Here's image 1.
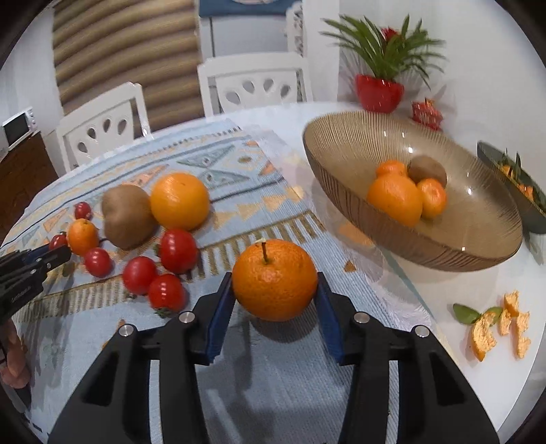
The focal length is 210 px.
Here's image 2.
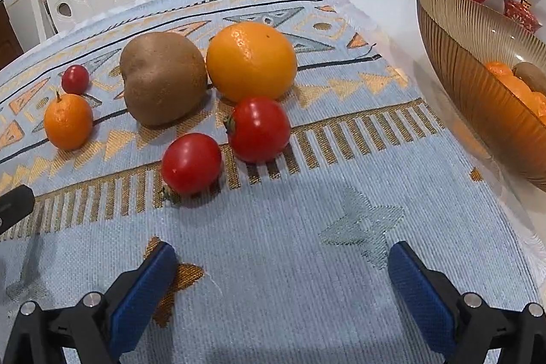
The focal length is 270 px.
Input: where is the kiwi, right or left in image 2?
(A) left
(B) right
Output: A
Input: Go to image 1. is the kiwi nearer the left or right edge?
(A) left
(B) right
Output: B
